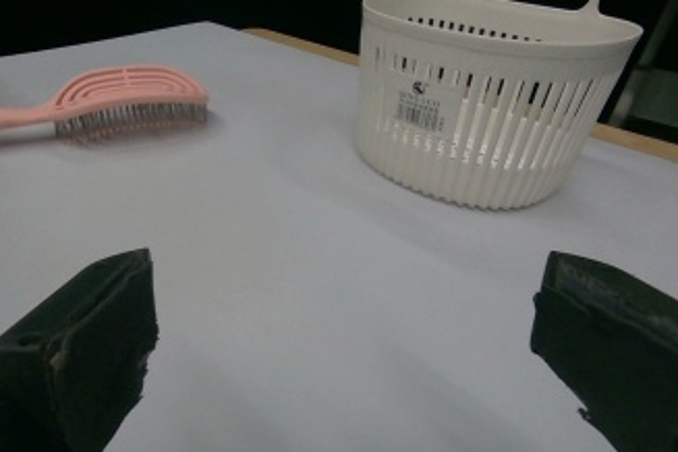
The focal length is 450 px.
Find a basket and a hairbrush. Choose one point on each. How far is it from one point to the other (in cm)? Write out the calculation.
Basket: pixel (490, 98), depth: about 23.6 cm
Hairbrush: pixel (40, 113), depth: about 32.8 cm
Gap in the image plane: about 29.1 cm
Depth gap = 32.8 - 23.6 = 9.2 cm
Total distance = sqrt(gap in the image plane^2 + depth gap^2) = sqrt(29.1^2 + 9.2^2) = 30.5 cm
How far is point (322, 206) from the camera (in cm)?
28.4
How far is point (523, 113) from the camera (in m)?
0.24
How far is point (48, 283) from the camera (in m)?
0.22
